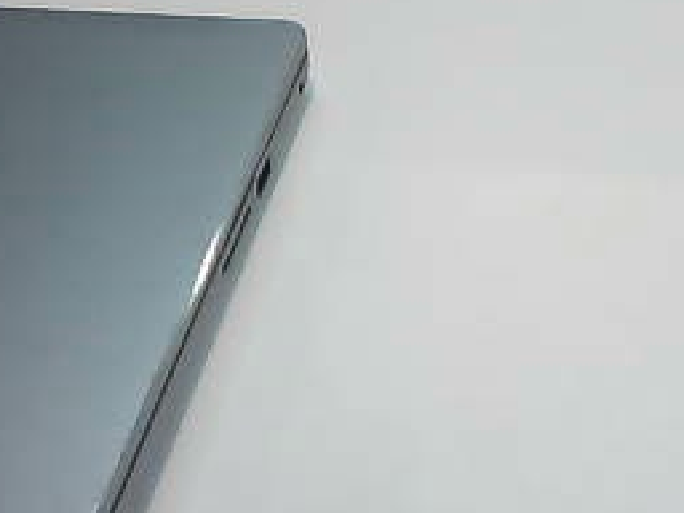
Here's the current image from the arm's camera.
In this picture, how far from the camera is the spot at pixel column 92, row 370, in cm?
27.4 cm
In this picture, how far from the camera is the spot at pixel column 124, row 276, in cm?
29.6 cm
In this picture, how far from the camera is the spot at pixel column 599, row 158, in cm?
34.5 cm
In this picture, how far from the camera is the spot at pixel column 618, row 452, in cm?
26.6 cm
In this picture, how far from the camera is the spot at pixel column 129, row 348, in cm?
27.8 cm
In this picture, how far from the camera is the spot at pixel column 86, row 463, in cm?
25.5 cm
